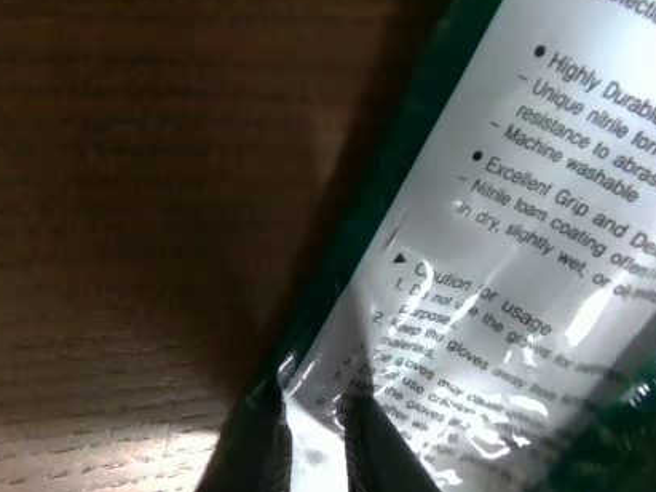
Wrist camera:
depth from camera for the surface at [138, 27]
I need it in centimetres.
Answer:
6.4cm.
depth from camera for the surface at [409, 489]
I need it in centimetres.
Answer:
6.2cm.
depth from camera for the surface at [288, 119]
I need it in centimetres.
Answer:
7.6cm.
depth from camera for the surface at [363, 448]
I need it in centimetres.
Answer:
7.9cm.
